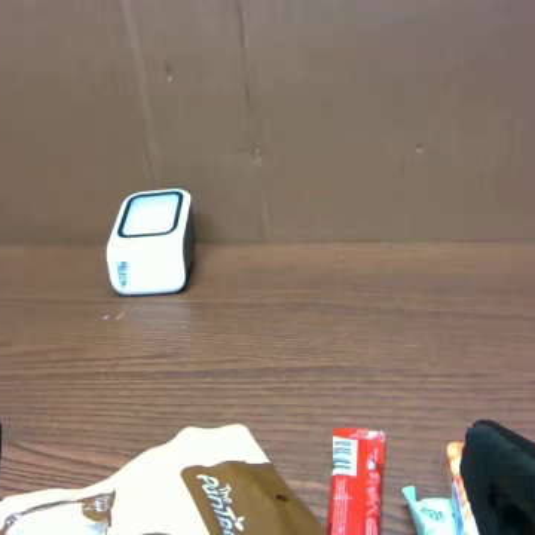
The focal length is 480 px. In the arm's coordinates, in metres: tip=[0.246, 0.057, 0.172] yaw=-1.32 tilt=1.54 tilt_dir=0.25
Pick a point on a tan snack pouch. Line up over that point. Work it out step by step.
Tan snack pouch: at (199, 488)
Where the gripper would land: below the image
Offset right in the image ~ -0.039 m
Offset up in the image ~ 0.119 m
Image right, in the arm's axes = (cos(yaw), sin(yaw)) = (cos(-1.32), sin(-1.32)) = (0.248, -0.969)
Image up, in the arm's axes = (-sin(yaw), cos(yaw)) = (0.969, 0.248)
Move = offset right * image right + offset up * image up = -0.039 * (0.248, -0.969) + 0.119 * (0.969, 0.248) = (0.106, 0.067) m
Target = tip + move = (0.246, 0.057) + (0.106, 0.067) = (0.352, 0.124) m
Length of the move = sqrt(0.106**2 + 0.067**2) = 0.125 m
Lined up to begin with (within 0.02 m)? 0.125 >= 0.02, so no
